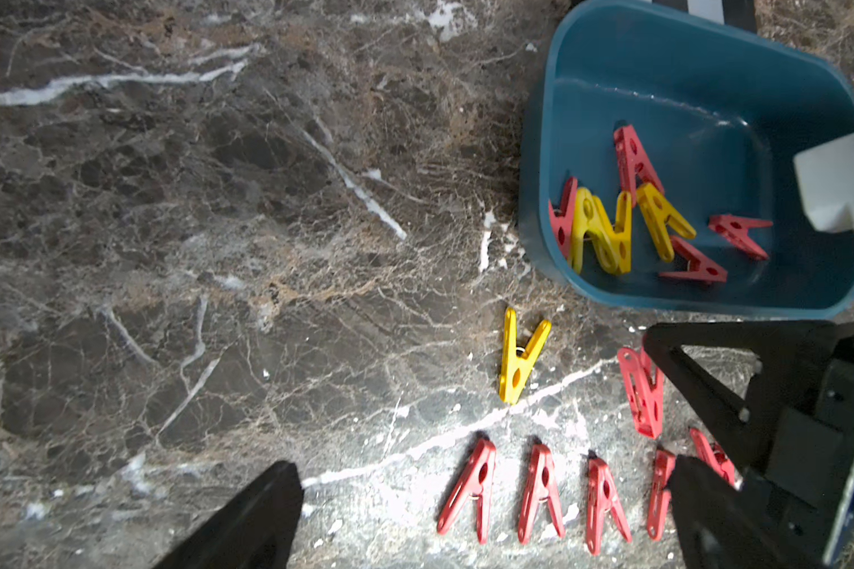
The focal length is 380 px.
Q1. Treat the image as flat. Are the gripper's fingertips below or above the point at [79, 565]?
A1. Above

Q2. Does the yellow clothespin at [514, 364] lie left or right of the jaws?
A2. Right

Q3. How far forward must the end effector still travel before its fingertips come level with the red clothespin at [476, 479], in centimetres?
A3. Approximately 8.9 centimetres

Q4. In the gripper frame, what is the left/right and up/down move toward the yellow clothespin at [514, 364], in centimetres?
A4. Right 2.2 centimetres, down 7.8 centimetres

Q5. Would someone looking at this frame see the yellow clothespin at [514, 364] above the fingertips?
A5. Yes

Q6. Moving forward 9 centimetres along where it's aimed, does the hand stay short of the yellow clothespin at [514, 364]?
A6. Yes

